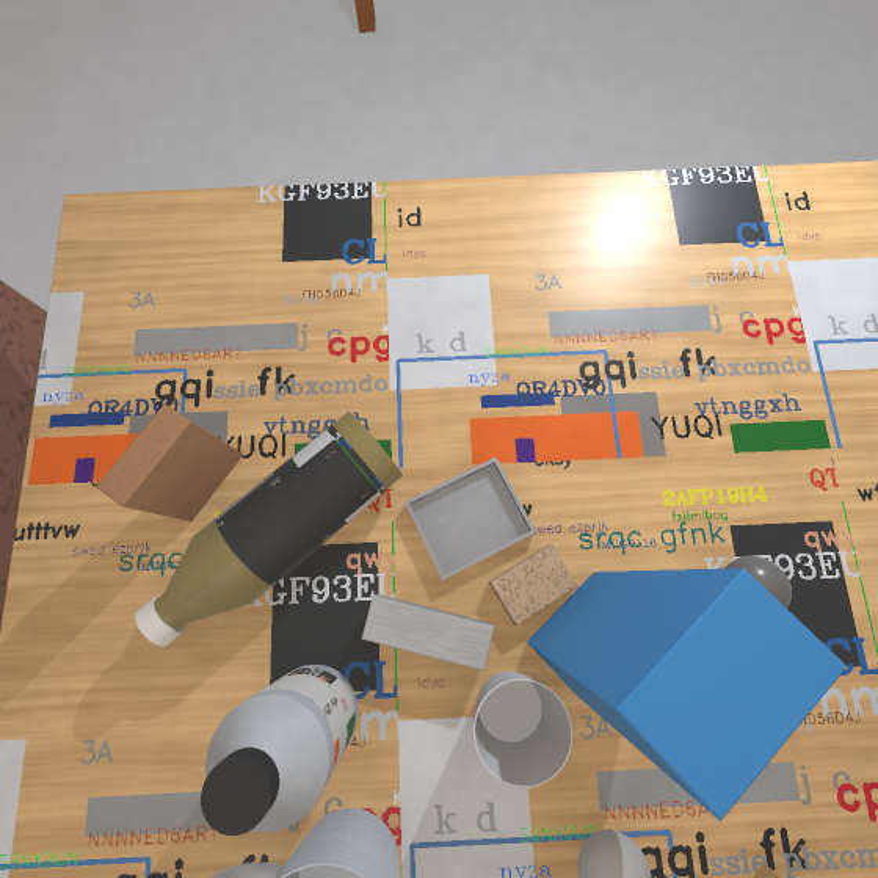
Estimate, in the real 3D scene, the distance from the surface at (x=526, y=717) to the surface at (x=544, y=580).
4 in.

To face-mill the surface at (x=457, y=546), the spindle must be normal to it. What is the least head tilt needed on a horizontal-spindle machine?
90 degrees.

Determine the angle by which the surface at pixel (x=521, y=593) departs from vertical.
90 degrees.

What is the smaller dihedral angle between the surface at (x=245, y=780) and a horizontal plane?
0 degrees.

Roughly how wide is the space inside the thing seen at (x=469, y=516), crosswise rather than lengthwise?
2 in.

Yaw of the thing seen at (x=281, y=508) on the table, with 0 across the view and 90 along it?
41 degrees.

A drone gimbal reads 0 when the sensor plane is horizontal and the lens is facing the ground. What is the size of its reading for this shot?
14 degrees.

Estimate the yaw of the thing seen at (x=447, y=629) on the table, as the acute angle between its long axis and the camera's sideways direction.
14 degrees.

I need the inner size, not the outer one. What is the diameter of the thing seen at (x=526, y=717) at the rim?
2 in.

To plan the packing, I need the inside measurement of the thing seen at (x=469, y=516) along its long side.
3 in.

